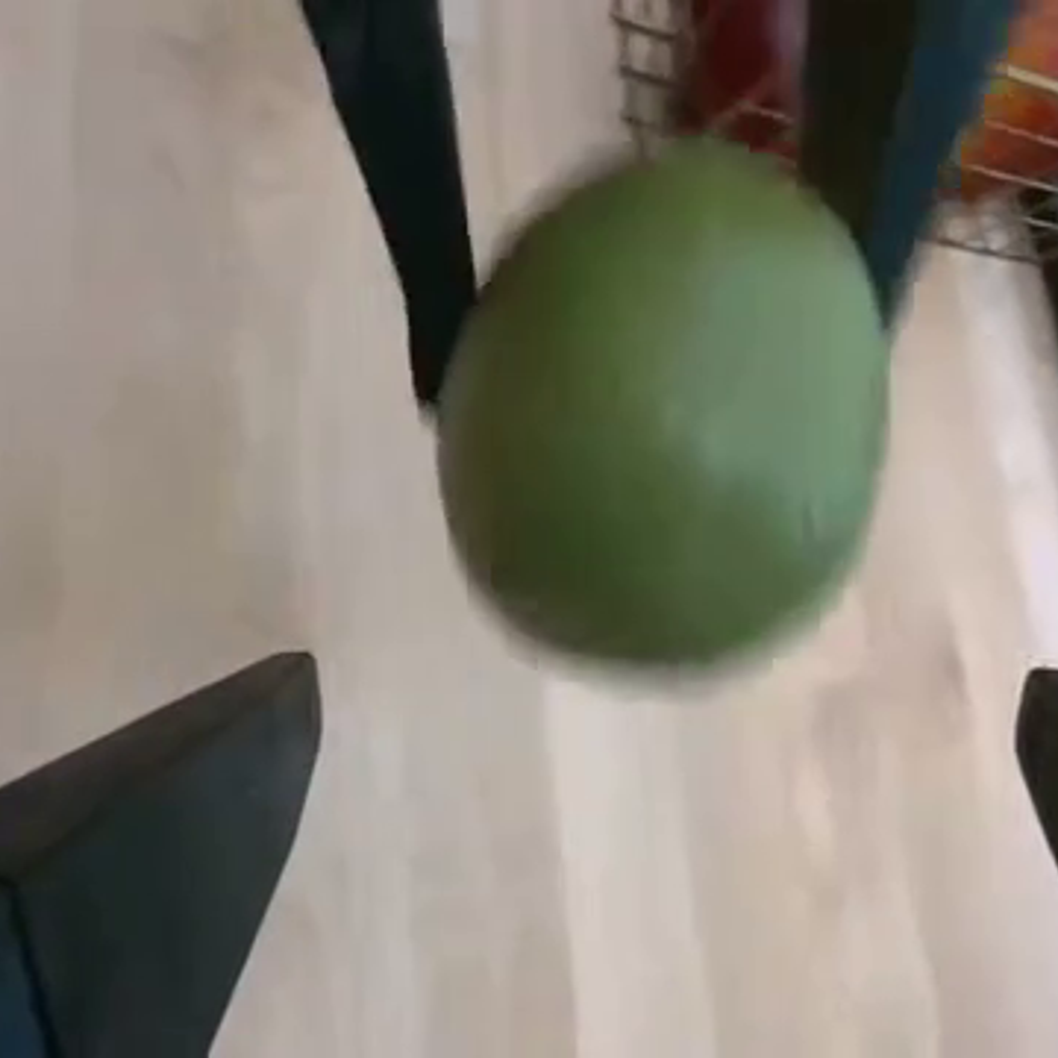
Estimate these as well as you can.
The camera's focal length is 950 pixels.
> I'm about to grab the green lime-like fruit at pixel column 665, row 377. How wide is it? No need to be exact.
4 cm.
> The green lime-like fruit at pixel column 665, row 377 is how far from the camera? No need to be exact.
8 cm.
